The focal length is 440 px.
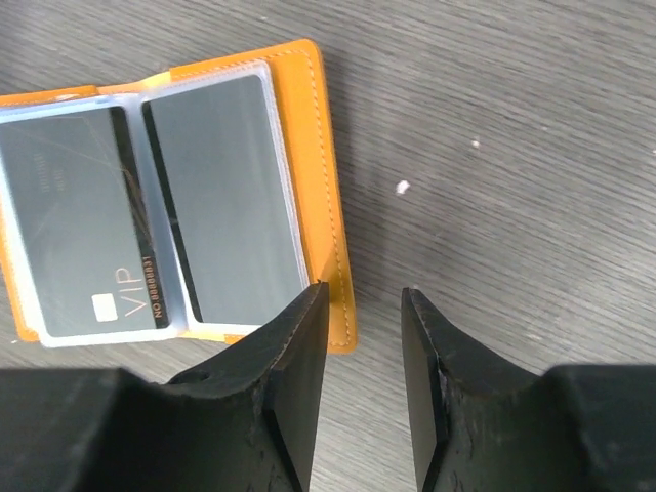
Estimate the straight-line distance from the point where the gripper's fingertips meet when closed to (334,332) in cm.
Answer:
2.2

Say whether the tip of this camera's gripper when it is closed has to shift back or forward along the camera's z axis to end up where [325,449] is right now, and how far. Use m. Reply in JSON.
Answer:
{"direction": "forward", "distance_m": 0.039}

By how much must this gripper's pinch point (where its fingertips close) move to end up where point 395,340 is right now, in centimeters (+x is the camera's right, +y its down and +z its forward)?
(1.5, 1.9, 2.0)

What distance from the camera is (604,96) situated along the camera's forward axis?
133 millimetres

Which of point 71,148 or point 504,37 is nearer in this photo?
point 504,37

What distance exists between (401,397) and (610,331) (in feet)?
0.26

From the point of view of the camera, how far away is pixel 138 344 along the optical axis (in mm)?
206

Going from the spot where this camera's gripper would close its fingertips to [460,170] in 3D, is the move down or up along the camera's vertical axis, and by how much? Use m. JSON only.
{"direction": "up", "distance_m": 0.044}

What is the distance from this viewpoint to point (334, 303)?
0.16 meters

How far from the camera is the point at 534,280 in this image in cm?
14.9

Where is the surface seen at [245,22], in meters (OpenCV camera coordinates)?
(-0.029, -0.081, 0.163)

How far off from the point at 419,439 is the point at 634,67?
0.13 m

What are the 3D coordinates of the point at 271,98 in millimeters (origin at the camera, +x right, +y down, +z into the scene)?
(-19, -50, 153)

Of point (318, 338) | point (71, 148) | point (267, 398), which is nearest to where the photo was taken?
point (267, 398)

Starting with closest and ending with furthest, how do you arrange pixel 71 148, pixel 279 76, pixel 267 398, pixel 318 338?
pixel 267 398 → pixel 318 338 → pixel 279 76 → pixel 71 148

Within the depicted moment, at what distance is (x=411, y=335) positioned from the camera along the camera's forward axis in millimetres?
113

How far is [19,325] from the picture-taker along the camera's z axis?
20.9 cm

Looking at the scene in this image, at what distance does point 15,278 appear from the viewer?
19.6 centimetres

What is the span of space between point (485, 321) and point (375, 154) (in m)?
0.07

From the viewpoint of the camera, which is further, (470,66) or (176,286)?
(176,286)

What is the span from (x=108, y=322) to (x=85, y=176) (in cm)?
5.7

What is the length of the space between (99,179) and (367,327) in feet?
0.38

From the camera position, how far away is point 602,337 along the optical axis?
0.479 feet

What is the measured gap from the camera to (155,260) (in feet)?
0.58

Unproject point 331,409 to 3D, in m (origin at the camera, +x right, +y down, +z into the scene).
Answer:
(0.002, 0.068, 0.183)

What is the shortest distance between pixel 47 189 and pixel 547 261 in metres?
0.19

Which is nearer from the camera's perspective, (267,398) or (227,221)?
(267,398)
